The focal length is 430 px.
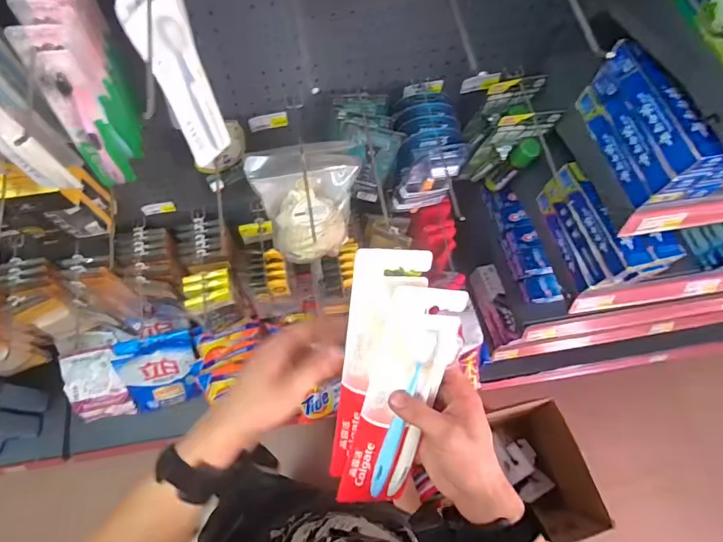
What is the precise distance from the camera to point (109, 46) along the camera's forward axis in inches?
19.07

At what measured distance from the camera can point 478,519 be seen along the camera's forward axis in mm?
381

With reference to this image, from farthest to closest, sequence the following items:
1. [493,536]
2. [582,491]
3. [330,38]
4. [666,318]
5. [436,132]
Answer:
[666,318]
[582,491]
[436,132]
[330,38]
[493,536]

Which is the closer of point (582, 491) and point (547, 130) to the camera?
point (547, 130)

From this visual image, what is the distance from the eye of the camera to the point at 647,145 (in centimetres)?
54.7

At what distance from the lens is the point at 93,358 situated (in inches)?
44.37

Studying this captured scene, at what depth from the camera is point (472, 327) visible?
4.053 ft

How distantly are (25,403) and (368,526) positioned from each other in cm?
113.9

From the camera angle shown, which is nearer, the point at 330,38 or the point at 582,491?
the point at 330,38

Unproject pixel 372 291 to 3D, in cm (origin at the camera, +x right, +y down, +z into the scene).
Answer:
(0.8, 1.8, 37.3)

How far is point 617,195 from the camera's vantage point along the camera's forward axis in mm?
605

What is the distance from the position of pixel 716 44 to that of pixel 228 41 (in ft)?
1.727

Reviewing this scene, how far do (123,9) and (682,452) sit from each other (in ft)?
6.519

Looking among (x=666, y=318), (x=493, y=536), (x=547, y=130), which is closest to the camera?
(x=493, y=536)

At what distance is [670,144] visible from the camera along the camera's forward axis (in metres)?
0.517

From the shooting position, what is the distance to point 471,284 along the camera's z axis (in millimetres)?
1106

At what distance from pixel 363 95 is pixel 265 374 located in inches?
19.01

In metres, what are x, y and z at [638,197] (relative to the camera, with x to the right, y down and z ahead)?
(0.339, -0.092, 0.572)

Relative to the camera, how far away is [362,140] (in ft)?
2.125

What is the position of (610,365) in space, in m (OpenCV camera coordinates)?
(0.780, 0.299, 1.455)

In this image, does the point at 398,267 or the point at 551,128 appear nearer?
the point at 398,267

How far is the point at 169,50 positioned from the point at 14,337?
2.556ft

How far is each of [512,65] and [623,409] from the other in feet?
4.817
